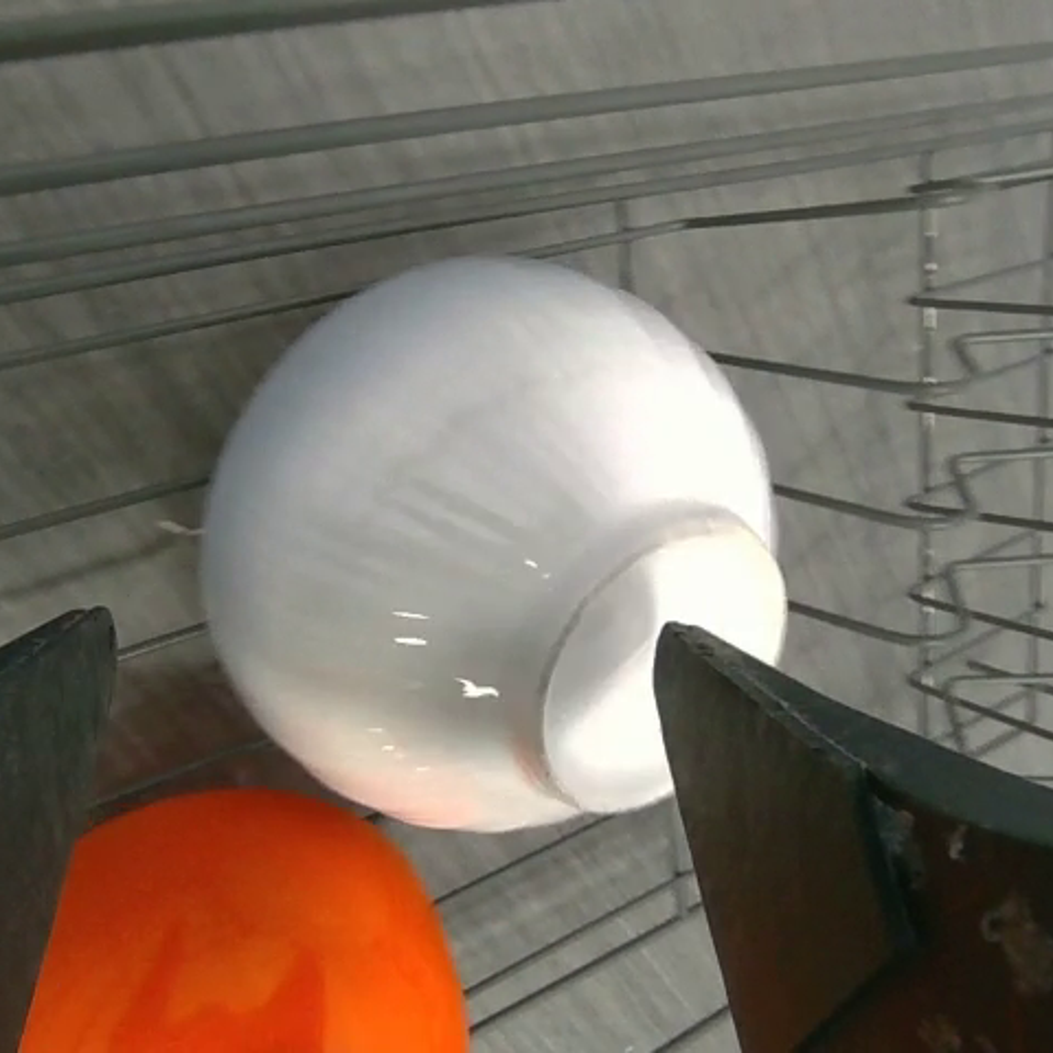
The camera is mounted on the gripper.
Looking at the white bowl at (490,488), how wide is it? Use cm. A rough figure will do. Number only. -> 10
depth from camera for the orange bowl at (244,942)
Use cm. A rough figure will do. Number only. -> 17
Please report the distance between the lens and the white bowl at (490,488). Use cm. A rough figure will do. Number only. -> 15
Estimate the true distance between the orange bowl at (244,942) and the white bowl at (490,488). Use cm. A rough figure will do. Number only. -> 9
